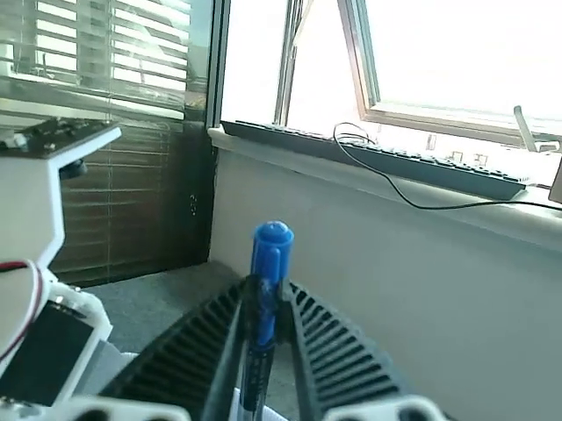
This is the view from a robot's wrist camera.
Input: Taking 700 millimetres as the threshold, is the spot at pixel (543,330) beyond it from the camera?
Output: No.
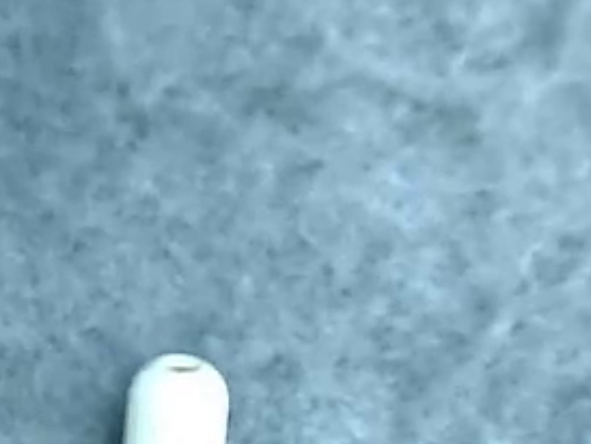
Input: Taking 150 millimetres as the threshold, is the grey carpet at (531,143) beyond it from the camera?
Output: No.
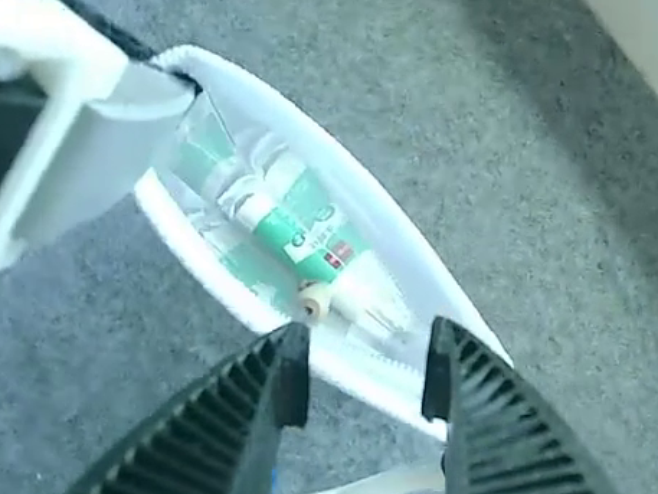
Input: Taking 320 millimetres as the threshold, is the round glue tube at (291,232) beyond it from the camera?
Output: No.
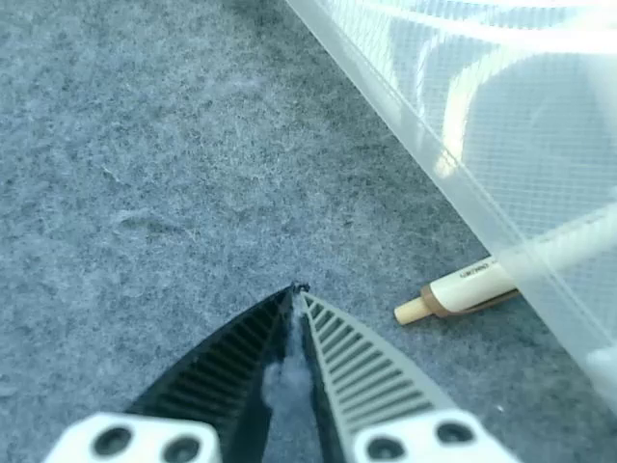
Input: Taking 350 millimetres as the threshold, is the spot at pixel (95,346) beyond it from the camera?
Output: No.
